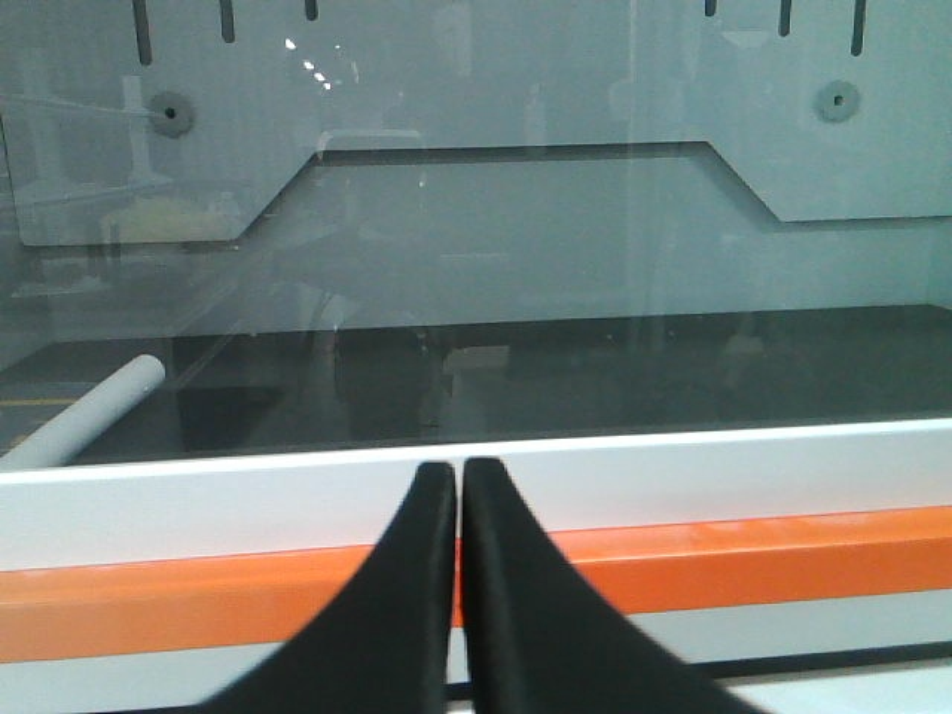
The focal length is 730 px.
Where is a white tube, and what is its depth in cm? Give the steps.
Position in the image: (97, 409)
Opposite edges: (72, 405), (96, 437)
Apparent span = √((96 - 72)² + (437 - 405)²) = 40 px
Real span ≈ 3.2 cm
Depth = focal length × real span / apparent span = 730 × 3.2 / 40 = 58.4 cm
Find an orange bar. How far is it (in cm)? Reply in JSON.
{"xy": [127, 609], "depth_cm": 25.0}
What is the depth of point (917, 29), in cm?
94.1
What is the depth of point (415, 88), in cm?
90.1
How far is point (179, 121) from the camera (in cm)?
88.2
